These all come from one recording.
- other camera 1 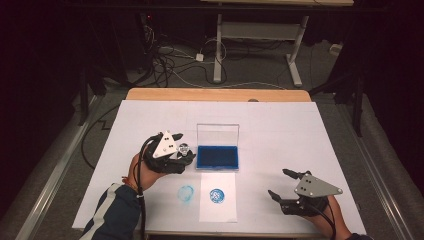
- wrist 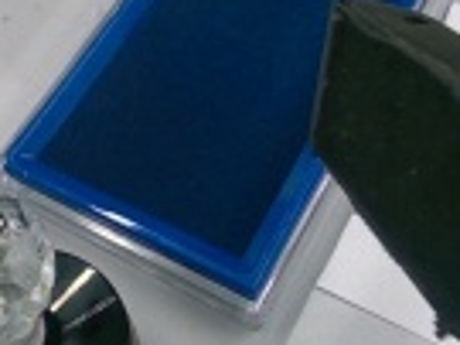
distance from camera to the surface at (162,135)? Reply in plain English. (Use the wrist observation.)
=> The depth is 21.8 centimeters.
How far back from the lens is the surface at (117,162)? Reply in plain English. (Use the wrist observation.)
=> I'd say 21.3 centimeters.
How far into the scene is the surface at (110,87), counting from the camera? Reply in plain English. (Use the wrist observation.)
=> Close to 22.6 centimeters.
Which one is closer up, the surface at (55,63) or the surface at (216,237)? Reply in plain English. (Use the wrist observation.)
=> That would be the surface at (216,237).
